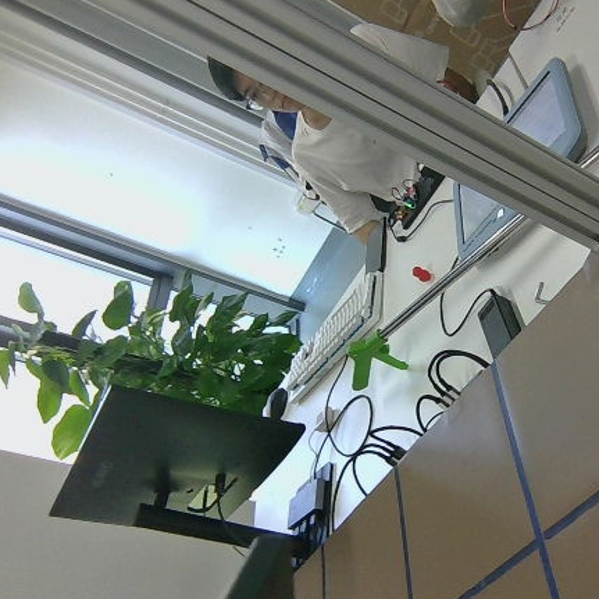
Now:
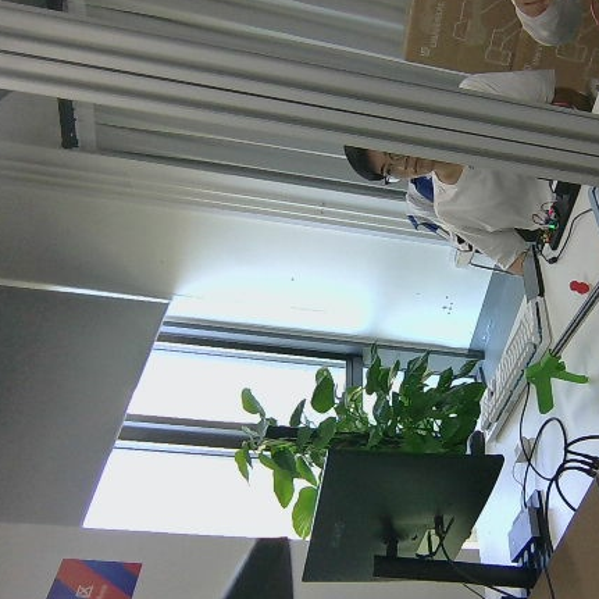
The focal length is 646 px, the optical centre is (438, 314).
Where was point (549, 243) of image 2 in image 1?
[402, 221]
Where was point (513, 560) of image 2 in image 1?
[289, 528]
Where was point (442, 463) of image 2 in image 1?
[238, 422]
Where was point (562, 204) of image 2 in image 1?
[424, 186]
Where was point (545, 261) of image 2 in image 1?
[393, 238]
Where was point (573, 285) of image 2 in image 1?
[416, 270]
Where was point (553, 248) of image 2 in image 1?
[405, 227]
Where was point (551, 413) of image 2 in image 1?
[363, 391]
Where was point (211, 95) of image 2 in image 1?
out of view
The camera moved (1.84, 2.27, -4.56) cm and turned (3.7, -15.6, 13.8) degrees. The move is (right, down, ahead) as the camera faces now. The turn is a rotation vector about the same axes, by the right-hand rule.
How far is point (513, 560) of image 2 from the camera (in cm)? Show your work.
Match in image 1: (289, 528)
Lens distortion: small
Corrected for the turn = (289, 528) rotated by (-3.7, 15.6, -13.8) degrees = (525, 580)
Shift in y = 580 − 560 = 20 px
Pixels from centre = 580 − 314 = 266 px
Depth = (focal length × move down − pixels from centre × move ahead) ÷ shift = (646 × 2.27 − 266 × (-4.56)) ÷ 20 = (1466.42 − (-1212.96)) ÷ 20 = 2679.38 ÷ 20 = 134.0 cm
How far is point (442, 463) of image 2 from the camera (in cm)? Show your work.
Match in image 1: (238, 422)
Lens distortion: small
Corrected for the turn = (238, 422) rotated by (-3.7, 15.6, -13.8) degrees = (452, 483)
Shift in y = 483 − 463 = 20 px
Pixels from centre = 483 − 314 = 169 px
Depth = (focal length × move down − pixels from centre × move ahead) ÷ shift = (646 × 2.27 − 169 × (-4.56)) ÷ 20 = (1466.42 − (-770.64)) ÷ 20 = 2237.06 ÷ 20 = 111.9 cm
